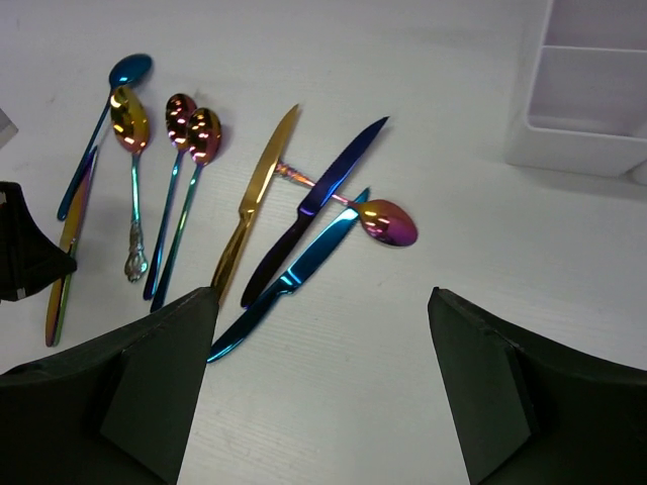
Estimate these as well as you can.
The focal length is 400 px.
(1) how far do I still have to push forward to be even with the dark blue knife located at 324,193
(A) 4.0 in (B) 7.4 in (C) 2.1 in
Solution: (B) 7.4 in
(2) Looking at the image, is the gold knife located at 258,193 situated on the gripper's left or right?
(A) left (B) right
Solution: (A) left
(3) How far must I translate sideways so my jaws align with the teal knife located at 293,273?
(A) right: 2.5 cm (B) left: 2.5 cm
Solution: (B) left: 2.5 cm
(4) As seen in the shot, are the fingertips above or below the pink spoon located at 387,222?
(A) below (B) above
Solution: (A) below
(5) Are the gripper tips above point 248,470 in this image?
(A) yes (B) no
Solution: (A) yes
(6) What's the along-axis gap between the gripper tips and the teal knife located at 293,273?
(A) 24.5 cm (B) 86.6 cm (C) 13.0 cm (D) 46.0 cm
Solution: (C) 13.0 cm
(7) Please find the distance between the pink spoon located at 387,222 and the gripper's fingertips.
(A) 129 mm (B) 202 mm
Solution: (B) 202 mm
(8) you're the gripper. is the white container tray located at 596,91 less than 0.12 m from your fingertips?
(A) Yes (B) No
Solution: (B) No
